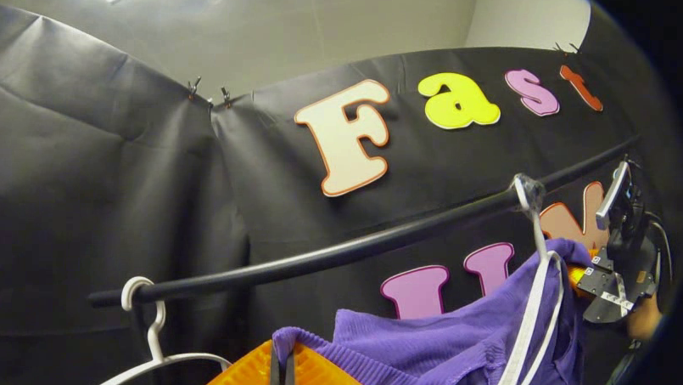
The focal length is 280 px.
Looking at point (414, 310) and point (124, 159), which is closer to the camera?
point (124, 159)

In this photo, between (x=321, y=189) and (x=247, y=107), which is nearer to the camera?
(x=321, y=189)

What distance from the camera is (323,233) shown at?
0.583m

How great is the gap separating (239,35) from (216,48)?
15.3 centimetres

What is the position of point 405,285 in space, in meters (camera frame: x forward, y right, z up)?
(0.515, 0.139, -0.208)

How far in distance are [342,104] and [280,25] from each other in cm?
94.2

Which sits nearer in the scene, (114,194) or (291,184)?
(114,194)

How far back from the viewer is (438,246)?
0.533 m

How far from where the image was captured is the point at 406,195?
582mm

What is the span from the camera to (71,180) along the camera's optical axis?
0.227 meters

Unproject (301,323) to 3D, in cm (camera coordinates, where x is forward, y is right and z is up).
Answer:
(47.4, -6.8, -29.2)

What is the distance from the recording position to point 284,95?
76.8 centimetres

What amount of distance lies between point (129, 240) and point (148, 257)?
0.043 metres

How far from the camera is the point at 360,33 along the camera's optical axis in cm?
130.9

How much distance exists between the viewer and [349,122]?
664 millimetres

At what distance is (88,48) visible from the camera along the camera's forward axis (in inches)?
11.90

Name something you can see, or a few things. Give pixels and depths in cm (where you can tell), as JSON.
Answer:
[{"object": "purple ribbed garment", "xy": [445, 359]}, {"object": "black cloth wall", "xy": [62, 193], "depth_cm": 20.5}, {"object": "black rail", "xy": [351, 248], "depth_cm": 17.0}, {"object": "hanger", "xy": [524, 346]}]

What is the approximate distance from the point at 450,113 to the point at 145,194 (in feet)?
2.336
